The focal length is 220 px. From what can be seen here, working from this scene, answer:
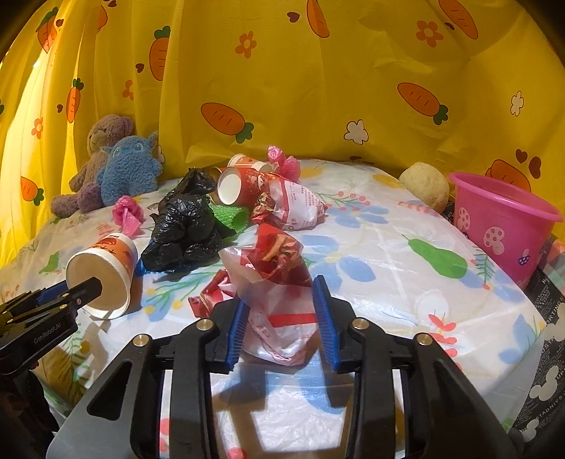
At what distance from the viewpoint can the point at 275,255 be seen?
0.374 feet

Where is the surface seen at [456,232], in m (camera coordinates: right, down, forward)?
(0.254, 0.001, 0.242)

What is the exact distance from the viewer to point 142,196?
445mm

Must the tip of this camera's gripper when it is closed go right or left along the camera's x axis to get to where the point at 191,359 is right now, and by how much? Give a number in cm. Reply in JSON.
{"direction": "left", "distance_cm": 3.1}

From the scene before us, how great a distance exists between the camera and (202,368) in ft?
0.187

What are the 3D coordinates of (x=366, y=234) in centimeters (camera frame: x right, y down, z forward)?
(10.9, 0.4, 26.3)

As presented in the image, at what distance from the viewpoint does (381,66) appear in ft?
1.375

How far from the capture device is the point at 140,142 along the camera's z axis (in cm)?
47.6

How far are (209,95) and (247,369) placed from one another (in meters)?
0.621

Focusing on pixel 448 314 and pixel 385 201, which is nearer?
pixel 448 314

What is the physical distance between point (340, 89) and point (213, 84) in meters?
0.341

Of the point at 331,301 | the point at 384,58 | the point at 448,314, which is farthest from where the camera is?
the point at 384,58

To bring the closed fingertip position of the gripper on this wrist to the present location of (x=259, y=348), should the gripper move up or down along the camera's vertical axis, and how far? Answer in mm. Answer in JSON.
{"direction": "down", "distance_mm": 31}

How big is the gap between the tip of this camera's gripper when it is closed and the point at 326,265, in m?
0.098

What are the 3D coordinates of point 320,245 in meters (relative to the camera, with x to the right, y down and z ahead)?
(0.046, 0.017, 0.249)

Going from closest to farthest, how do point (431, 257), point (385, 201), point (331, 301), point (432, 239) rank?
1. point (331, 301)
2. point (431, 257)
3. point (432, 239)
4. point (385, 201)

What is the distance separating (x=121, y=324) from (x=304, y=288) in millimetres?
170

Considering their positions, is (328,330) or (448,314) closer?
(328,330)

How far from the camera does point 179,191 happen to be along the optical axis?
1.061 feet

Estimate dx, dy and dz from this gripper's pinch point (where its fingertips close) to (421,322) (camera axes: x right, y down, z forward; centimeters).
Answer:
(11.1, 3.6, 0.8)

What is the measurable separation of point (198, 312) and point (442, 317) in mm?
190

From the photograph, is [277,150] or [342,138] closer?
[277,150]

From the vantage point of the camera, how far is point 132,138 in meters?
0.461

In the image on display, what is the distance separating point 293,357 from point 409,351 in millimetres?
69

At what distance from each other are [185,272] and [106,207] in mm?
394

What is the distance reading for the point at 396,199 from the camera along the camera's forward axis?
1.159 feet

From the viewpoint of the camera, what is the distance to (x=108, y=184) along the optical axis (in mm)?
422
